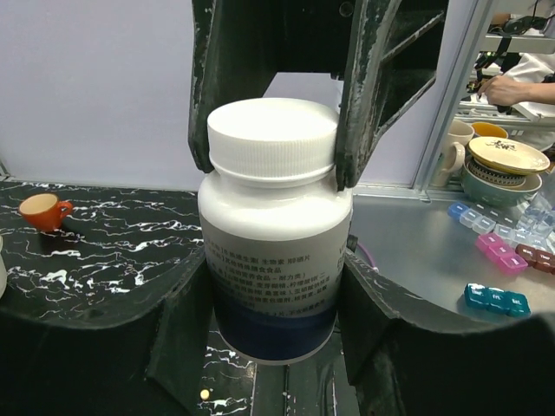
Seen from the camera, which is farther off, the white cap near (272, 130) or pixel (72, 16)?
Pixel (72, 16).
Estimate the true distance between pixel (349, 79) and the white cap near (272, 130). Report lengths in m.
0.025m.
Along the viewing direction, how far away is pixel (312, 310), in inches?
4.5in.
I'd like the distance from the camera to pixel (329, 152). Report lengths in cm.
9.3cm.
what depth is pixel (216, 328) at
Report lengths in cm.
49.6cm.
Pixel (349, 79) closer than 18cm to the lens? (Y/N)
Y.
